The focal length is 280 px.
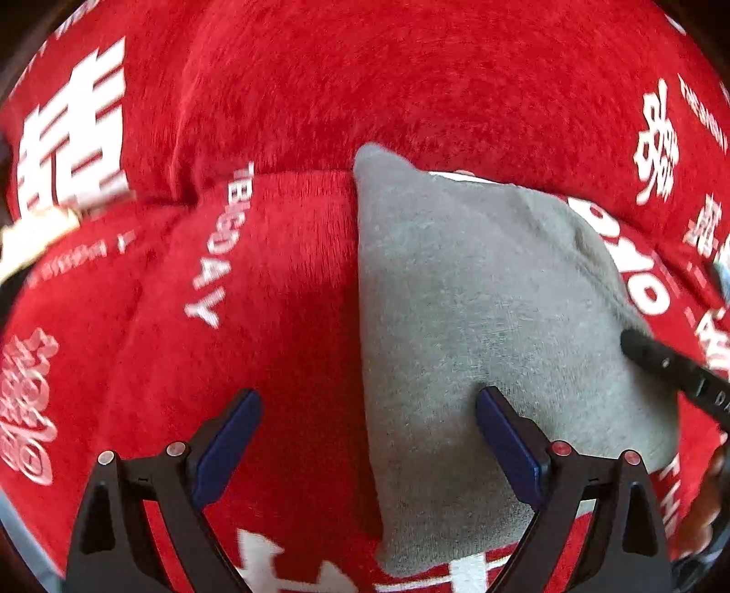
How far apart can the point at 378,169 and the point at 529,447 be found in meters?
0.209

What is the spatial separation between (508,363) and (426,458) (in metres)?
0.054

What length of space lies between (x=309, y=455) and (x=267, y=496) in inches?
1.31

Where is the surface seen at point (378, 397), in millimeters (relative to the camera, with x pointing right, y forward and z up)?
(5, 121, -38)

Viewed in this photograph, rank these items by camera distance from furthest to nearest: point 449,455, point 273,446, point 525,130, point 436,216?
point 525,130 > point 436,216 > point 273,446 > point 449,455

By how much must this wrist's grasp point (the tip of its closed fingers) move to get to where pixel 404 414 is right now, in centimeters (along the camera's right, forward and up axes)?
(1.6, -2.1, -0.8)

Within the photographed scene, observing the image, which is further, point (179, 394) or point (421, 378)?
point (179, 394)

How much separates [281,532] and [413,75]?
33.8 cm

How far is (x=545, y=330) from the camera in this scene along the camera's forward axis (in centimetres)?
11.9

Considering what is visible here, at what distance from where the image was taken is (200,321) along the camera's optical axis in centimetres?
17.7

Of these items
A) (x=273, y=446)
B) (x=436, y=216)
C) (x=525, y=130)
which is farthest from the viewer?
(x=525, y=130)

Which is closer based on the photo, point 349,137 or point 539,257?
point 539,257

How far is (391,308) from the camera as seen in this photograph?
0.139 meters

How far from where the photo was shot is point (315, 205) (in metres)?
0.250

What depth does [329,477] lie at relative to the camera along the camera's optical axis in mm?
124

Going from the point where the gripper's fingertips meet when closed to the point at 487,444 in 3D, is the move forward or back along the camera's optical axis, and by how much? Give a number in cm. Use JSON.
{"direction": "back", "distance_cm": 3.4}

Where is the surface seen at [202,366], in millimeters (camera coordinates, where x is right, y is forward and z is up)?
(-105, 157, -35)

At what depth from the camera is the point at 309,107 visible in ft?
0.675

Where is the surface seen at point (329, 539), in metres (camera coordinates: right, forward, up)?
(-0.018, 0.105, -0.113)

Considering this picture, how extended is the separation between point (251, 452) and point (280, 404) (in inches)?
1.28

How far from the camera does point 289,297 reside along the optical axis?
0.189 metres

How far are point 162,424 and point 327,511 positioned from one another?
4.54 inches

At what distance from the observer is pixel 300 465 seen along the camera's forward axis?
12.7 centimetres

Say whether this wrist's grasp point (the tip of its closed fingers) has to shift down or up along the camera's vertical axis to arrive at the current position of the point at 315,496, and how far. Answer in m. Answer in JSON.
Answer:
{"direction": "down", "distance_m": 0.058}

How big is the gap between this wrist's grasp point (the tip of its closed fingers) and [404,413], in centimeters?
2.7

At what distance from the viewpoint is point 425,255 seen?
0.147 meters
